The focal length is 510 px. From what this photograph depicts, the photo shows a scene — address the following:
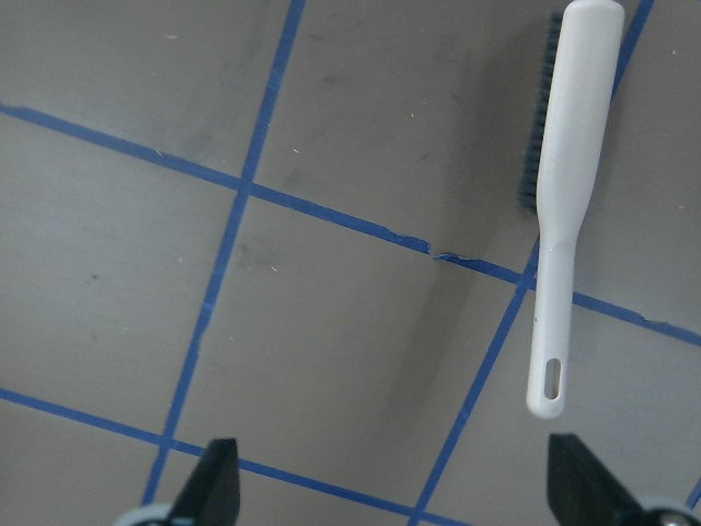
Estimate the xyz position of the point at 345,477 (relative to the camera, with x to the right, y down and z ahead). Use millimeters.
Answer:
(-6, 192, 459)

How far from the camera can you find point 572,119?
1.078 feet

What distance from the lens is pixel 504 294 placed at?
1.360 feet

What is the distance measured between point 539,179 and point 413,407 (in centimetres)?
21.8

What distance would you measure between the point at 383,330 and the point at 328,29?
0.234 meters

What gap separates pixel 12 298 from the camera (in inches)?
16.22

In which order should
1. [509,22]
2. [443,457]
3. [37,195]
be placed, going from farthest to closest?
[443,457]
[37,195]
[509,22]

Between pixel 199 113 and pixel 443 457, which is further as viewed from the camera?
pixel 443 457

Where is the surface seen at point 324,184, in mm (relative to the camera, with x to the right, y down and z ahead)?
(-21, -61, 390)

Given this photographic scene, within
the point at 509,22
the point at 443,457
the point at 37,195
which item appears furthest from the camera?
the point at 443,457

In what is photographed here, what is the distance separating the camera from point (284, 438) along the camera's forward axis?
0.448 m

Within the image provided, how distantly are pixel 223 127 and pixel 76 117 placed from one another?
0.359ft

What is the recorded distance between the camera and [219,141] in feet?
1.251

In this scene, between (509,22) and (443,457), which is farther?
(443,457)

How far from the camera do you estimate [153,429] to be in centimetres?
44.5

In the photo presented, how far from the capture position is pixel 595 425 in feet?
1.464

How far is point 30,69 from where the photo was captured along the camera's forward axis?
0.367 metres

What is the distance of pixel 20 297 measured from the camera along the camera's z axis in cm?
41.2

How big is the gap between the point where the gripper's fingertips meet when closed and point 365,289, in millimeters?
255

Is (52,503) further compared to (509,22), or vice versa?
(52,503)

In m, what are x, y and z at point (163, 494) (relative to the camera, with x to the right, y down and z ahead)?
(-0.171, 0.210, 0.462)

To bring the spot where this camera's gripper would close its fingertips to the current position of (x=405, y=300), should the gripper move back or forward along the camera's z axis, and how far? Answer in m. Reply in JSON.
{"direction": "forward", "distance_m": 0.255}

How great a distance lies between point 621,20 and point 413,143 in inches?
6.01

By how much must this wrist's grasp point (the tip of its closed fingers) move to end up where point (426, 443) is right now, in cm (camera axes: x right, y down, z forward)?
(5.4, 10.0, 29.0)

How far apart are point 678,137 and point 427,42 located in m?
0.203

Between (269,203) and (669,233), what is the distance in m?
0.316

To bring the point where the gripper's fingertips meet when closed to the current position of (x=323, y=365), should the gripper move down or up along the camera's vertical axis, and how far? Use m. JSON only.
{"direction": "down", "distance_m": 0.027}
